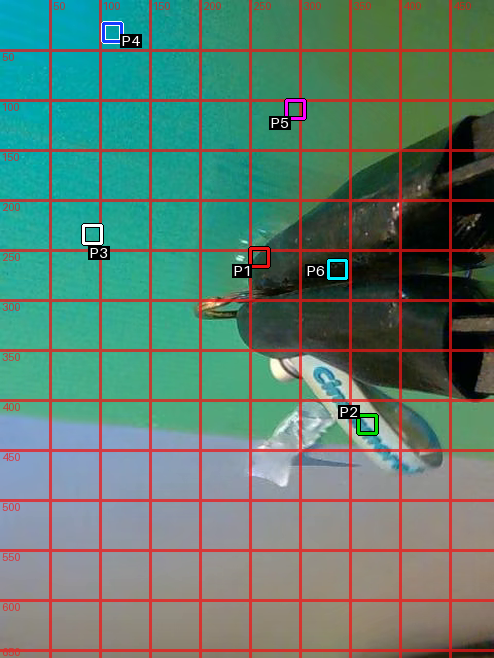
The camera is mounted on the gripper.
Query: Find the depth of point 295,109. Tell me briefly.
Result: I'd estimate 105 mm.
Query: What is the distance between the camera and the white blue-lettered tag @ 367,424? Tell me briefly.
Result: About 97 mm.
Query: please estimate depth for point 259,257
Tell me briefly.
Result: That's 97 mm.
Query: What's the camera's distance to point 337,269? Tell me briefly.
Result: Its depth is about 67 mm.
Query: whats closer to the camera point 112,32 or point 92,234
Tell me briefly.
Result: The nearer one is point 112,32.
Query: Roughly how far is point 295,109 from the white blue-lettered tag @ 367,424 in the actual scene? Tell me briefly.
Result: About 80 mm.
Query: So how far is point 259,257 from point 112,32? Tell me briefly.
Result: About 59 mm apart.
